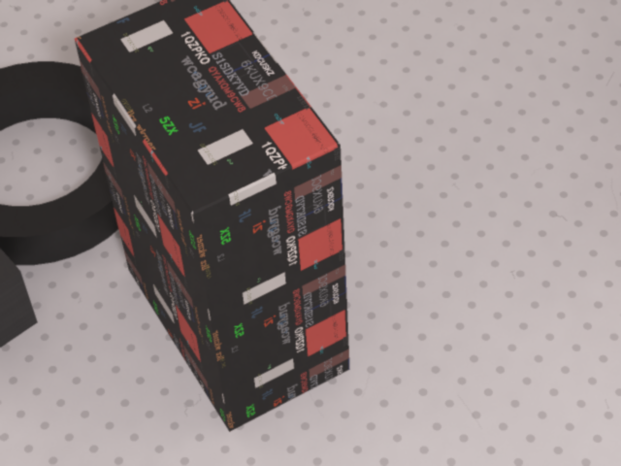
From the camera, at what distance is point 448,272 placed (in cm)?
78.1

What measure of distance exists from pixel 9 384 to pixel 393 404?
0.592 ft

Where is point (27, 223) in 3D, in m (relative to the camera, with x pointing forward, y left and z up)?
(0.779, 0.137, 0.004)

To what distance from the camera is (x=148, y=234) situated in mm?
696

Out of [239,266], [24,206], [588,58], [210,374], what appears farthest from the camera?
[588,58]

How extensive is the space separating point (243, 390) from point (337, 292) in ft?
0.21

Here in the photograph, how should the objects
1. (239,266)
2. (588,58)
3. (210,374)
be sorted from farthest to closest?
1. (588,58)
2. (210,374)
3. (239,266)

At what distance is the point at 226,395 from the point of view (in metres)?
0.71

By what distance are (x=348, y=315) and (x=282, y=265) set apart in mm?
120

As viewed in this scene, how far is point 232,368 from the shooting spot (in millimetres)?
694

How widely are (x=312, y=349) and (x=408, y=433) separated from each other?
0.06 m

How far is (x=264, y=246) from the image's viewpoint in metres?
0.64

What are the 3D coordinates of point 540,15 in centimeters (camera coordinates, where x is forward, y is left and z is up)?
(87.8, -12.6, 11.9)

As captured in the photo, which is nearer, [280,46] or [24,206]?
[24,206]

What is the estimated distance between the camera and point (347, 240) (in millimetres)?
795

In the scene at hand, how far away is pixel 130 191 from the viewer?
69.1 cm

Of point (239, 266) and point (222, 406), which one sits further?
point (222, 406)

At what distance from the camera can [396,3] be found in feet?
2.91

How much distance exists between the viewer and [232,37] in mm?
649

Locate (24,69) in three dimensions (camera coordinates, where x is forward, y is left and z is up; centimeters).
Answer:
(83.8, 14.9, 8.5)

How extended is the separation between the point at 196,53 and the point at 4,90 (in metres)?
0.22

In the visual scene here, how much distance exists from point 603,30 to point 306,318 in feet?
0.91

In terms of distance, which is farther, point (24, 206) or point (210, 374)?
point (24, 206)
